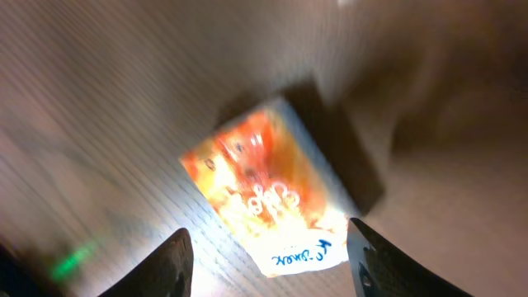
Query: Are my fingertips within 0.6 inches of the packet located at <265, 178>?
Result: no
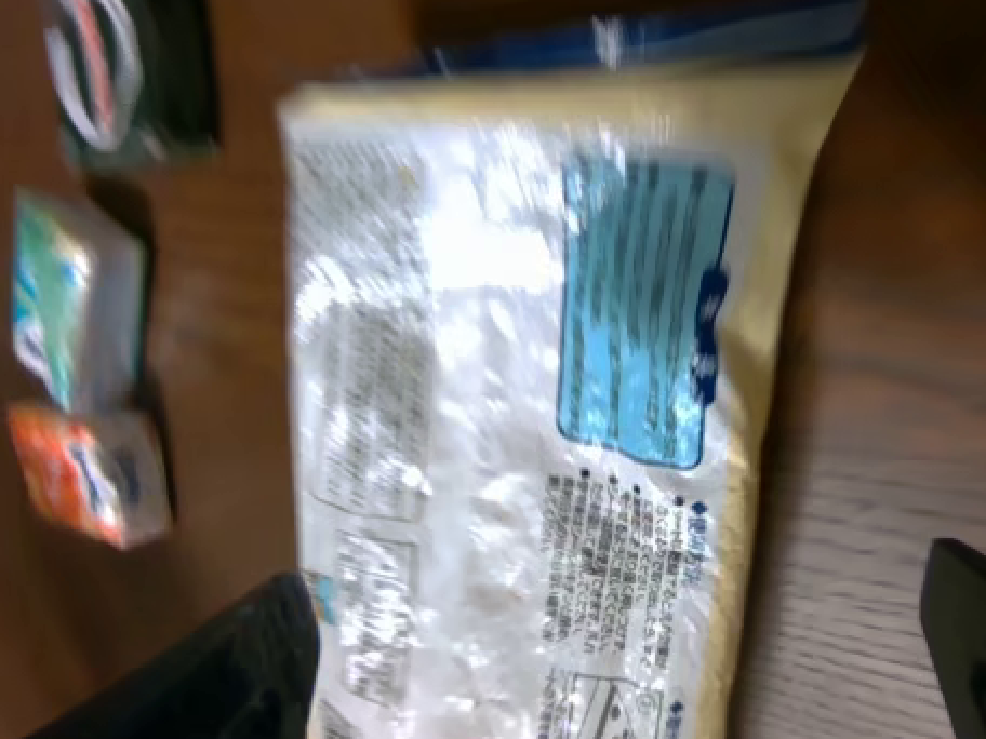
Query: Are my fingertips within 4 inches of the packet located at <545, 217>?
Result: yes
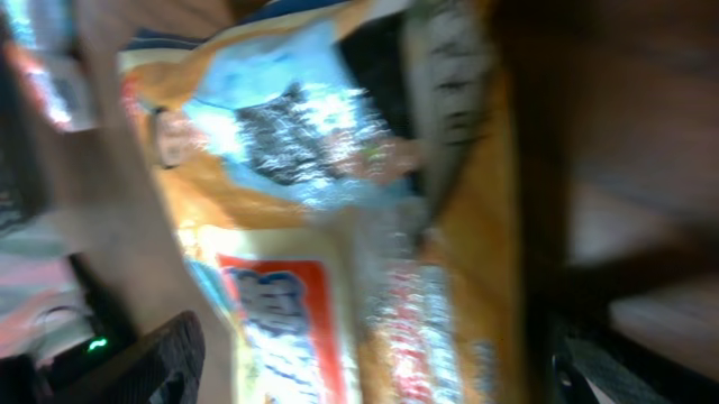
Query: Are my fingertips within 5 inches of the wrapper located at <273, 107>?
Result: yes
